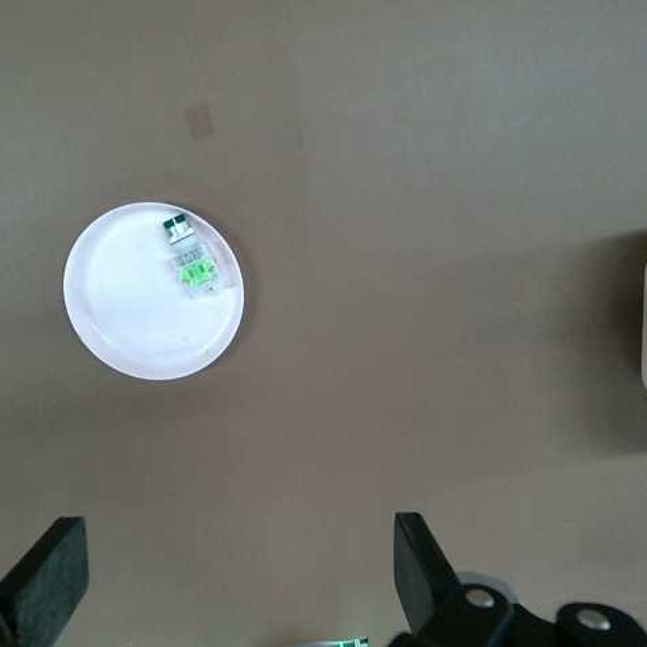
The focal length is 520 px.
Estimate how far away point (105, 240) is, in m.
0.536
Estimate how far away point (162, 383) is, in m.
0.581
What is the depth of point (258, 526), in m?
0.628
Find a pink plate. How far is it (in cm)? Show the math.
Pixel: (117, 344)
Edge pixels: (89, 226), (219, 356)
Apparent span = √((219 - 89)² + (356 - 226)²) = 184 px
Actual span ≈ 18.8 cm
Distance = focal length × actual span / apparent span = 520 × 18.8 / 184 = 53.1 cm
